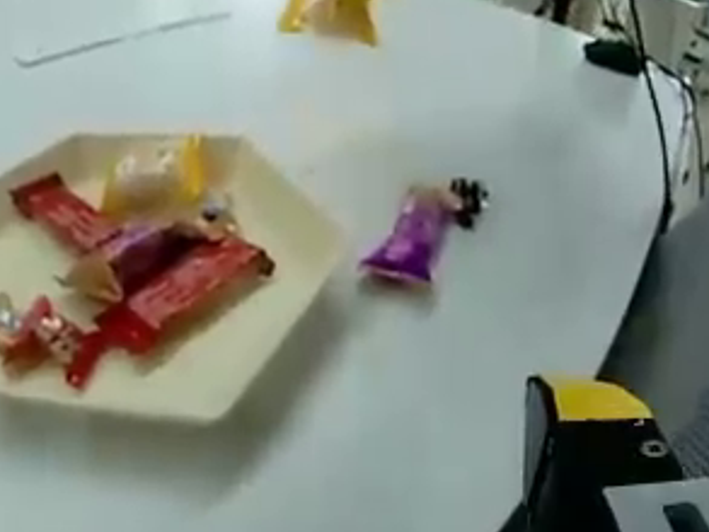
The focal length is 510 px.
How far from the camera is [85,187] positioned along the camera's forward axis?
11.22 inches

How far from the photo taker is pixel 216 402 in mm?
199

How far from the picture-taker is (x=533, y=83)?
1.740 ft

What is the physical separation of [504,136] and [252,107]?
21.9 centimetres

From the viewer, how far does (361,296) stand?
0.264 metres

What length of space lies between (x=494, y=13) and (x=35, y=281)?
799 mm

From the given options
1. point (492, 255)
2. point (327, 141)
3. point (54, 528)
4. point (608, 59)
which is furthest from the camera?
point (608, 59)

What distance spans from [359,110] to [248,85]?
0.354 ft

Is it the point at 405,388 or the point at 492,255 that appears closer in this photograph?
the point at 405,388

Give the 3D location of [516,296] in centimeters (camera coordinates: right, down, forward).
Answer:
(9.1, 1.9, 27.8)

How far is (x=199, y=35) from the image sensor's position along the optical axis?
53.8cm

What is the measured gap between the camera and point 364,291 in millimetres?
266

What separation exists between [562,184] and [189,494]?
32.8 cm

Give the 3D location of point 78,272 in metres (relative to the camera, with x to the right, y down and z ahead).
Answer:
(-0.127, 0.006, 0.215)

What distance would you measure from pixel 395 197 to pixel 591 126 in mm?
265

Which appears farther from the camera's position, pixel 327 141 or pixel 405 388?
pixel 327 141

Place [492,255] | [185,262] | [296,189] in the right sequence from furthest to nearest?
1. [492,255]
2. [296,189]
3. [185,262]

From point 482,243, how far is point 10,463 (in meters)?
0.272

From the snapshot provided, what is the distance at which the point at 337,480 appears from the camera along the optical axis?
0.189 meters

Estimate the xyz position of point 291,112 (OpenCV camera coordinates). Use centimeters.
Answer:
(-5.0, -12.6, 40.6)

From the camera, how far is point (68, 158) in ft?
0.915

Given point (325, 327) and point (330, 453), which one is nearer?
point (330, 453)

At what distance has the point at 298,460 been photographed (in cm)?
19.3
